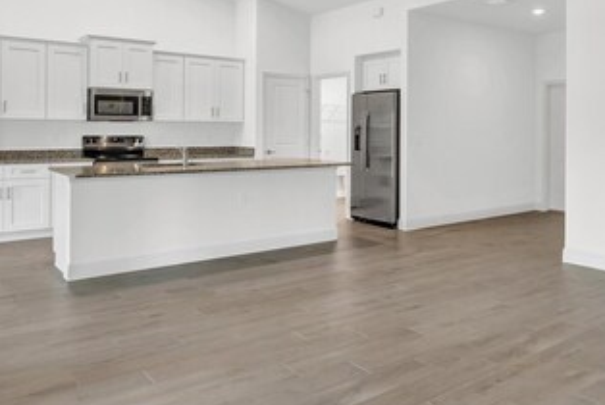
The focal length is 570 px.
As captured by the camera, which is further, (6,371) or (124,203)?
(124,203)

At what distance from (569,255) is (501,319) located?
6.09 ft

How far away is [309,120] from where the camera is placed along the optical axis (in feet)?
28.9

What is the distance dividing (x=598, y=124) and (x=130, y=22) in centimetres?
612

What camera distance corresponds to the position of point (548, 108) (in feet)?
27.1

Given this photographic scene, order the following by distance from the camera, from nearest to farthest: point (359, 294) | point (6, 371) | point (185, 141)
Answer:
point (6, 371) → point (359, 294) → point (185, 141)

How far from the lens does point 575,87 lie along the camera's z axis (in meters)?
5.01

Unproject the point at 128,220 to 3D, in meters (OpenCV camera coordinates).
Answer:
(-1.49, 0.12, 5.34)

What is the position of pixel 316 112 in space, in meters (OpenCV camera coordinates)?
(0.25, -1.42, 8.84)

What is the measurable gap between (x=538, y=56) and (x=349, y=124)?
3162mm

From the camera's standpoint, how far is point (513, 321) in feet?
12.5

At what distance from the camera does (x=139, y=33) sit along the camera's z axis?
796 centimetres

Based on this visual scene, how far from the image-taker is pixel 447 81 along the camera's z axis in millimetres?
7298

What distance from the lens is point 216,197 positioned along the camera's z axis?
5.76 meters

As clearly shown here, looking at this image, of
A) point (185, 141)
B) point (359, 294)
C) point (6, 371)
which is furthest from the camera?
point (185, 141)

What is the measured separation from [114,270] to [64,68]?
3.28 metres

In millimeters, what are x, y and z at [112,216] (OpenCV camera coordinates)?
(-1597, 88, 5265)

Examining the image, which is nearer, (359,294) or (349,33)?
(359,294)

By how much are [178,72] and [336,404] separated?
6.23 metres

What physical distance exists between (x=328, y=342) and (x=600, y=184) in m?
3.04

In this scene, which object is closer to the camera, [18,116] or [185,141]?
[18,116]

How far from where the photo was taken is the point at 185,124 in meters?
8.50

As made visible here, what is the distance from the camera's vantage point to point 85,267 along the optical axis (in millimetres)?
5203
